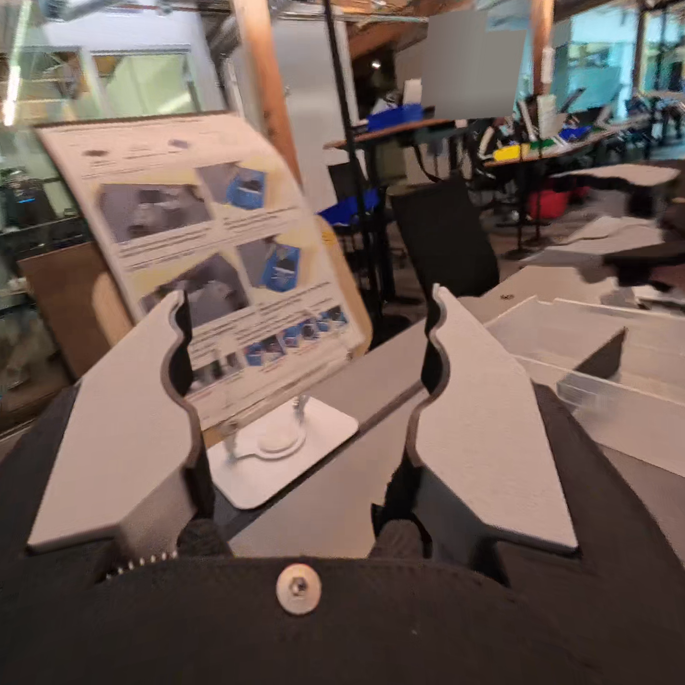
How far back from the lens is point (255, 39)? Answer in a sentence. That's 2.600m.
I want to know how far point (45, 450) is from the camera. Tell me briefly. Around 0.070m.
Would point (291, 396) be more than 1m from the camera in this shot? no
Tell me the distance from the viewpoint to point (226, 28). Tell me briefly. Looks like 3.476m.
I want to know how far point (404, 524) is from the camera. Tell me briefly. Approximately 0.064m.
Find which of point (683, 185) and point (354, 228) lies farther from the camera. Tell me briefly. Farther: point (354, 228)
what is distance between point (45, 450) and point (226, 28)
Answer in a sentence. I get 4.726m.
